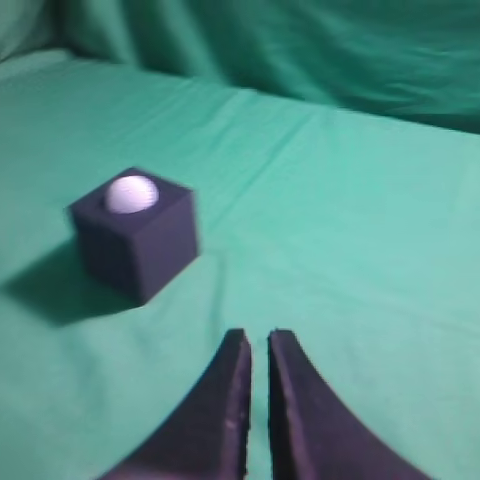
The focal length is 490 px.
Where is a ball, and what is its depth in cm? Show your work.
Pixel: (131, 193)
Endpoints: (105, 196), (158, 192)
Size in the image = √((158 - 105)² + (196 - 192)²) = 53 px
Physical size ≈ 4.6 cm
Depth = focal length · physical size / size in the image = 490 · 4.6 / 53 = 42.5 cm
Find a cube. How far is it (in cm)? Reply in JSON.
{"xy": [138, 234], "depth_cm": 40.2}
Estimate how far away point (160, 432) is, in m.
0.07
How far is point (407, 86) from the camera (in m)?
0.69
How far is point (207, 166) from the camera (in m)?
0.63
